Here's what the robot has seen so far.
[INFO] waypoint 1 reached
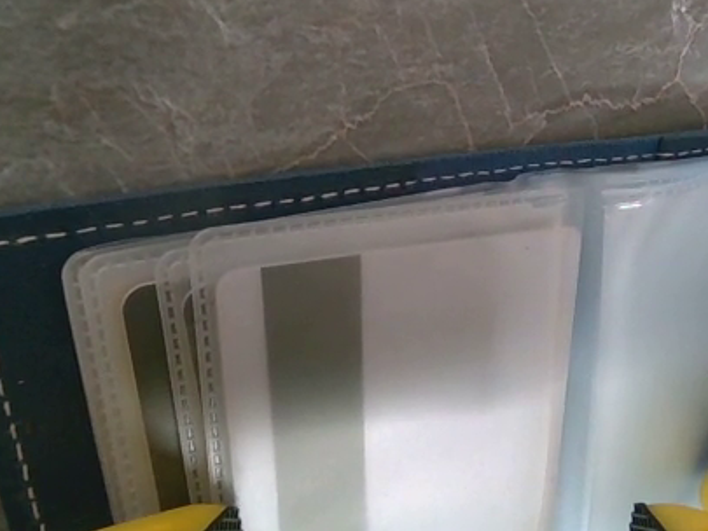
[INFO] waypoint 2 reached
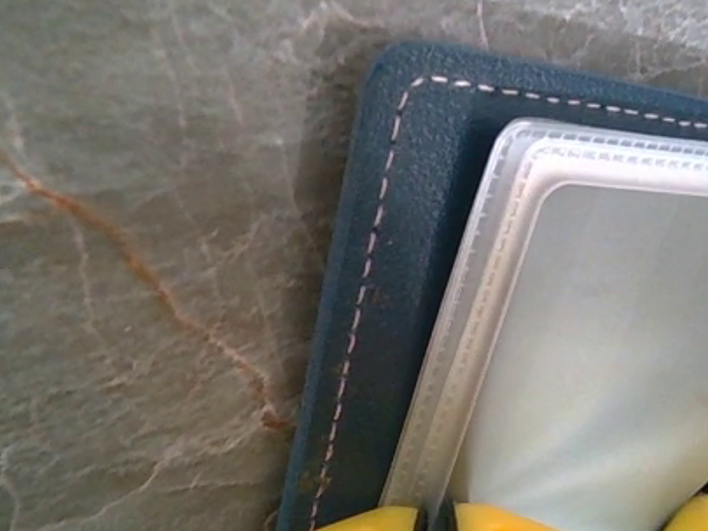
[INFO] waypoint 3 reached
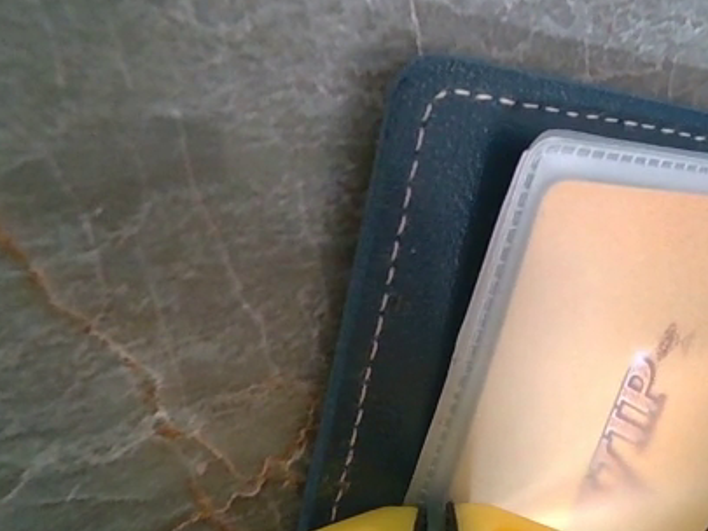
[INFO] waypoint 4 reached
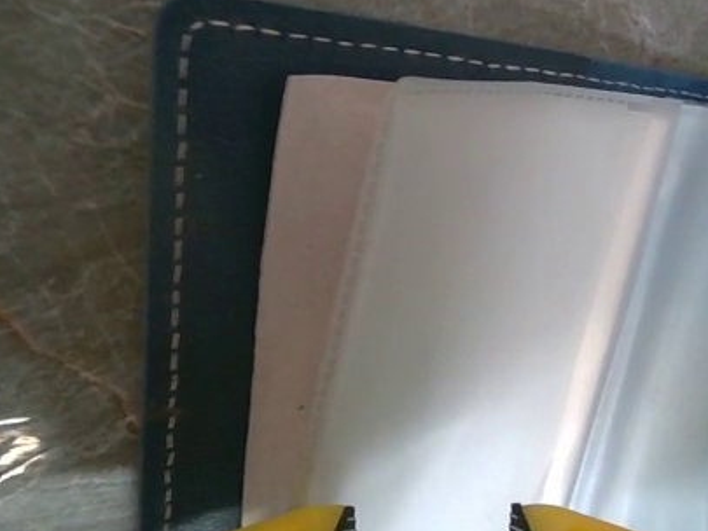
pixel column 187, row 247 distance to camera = 9.1 cm
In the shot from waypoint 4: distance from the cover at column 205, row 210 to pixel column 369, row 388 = 3.3 cm
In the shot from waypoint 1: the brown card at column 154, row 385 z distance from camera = 8.8 cm
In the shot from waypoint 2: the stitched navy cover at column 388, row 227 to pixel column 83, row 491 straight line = 4.3 cm
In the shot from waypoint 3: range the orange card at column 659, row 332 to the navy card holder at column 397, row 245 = 4.0 cm
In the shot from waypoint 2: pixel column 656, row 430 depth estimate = 10.0 cm
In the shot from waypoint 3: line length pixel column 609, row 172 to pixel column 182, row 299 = 4.8 cm
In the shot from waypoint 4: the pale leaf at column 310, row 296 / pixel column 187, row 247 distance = 1.7 cm
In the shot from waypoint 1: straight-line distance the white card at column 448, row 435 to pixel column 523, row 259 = 2.9 cm
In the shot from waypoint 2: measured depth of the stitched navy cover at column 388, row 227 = 7.4 cm
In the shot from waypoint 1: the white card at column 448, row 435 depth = 10.4 cm
